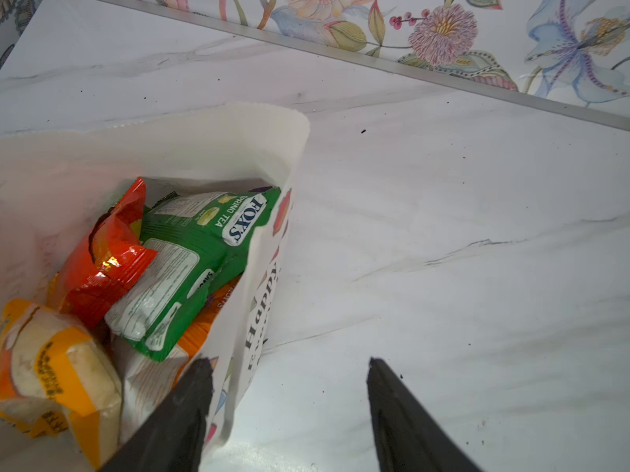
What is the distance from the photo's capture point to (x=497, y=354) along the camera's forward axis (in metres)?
0.362

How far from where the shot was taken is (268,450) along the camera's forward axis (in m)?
0.319

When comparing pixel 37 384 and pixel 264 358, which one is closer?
pixel 37 384

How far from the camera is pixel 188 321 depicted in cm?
14.7

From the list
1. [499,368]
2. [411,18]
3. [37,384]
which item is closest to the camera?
[37,384]

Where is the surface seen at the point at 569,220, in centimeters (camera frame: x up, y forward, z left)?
(2.1, 40.5, -34.7)

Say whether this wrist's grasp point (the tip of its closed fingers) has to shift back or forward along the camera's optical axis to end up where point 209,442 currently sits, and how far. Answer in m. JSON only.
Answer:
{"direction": "forward", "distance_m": 0.031}

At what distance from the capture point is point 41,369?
0.367 feet

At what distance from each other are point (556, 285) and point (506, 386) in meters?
0.140

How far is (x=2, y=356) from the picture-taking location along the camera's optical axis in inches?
4.45

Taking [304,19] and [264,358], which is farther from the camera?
[304,19]

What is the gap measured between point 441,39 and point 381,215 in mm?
280

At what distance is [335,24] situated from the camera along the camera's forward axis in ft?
1.397

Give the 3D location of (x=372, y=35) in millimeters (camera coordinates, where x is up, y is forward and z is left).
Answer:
(309, 431, -92)

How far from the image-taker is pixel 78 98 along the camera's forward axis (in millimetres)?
384

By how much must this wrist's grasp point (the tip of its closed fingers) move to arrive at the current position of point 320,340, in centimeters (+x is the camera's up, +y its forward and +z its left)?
(-7.9, 25.1, -1.6)

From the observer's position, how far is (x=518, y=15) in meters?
0.378

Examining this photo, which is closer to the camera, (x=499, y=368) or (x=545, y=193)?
(x=499, y=368)

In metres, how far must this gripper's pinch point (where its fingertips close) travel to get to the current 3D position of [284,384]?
0.271

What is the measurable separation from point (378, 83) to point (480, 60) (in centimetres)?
16.4

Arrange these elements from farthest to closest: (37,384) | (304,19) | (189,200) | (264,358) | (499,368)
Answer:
(304,19) → (499,368) → (264,358) → (189,200) → (37,384)

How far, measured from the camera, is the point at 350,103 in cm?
41.8

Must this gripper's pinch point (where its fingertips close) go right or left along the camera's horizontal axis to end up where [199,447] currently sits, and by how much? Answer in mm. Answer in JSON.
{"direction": "left", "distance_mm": 25}

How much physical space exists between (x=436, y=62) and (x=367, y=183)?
9.47 inches

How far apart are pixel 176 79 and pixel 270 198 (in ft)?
1.166

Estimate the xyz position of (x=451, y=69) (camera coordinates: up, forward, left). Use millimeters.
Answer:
(262, 456, -224)

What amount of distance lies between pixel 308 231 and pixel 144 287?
24.2 cm
